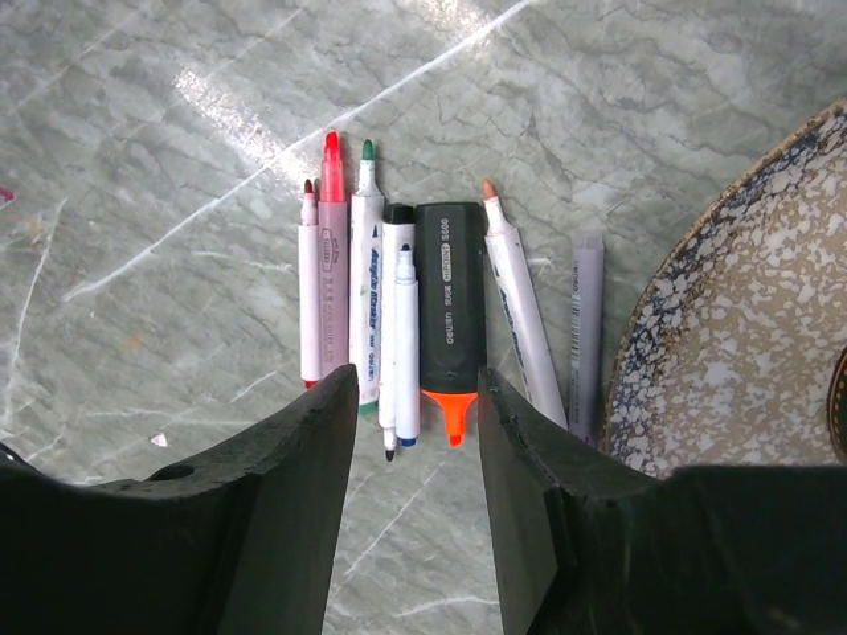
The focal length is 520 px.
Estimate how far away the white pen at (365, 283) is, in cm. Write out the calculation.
True size ≈ 11.1 cm
Edge pixels: (364, 413), (368, 139)
Apparent size = √((368 - 364)² + (413 - 139)²) = 274 px
Depth = focal length · true size / apparent size = 520 · 11.1 / 274 = 21.1 cm
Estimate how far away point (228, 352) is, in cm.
23.7
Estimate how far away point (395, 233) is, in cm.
19.4
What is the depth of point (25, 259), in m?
0.24
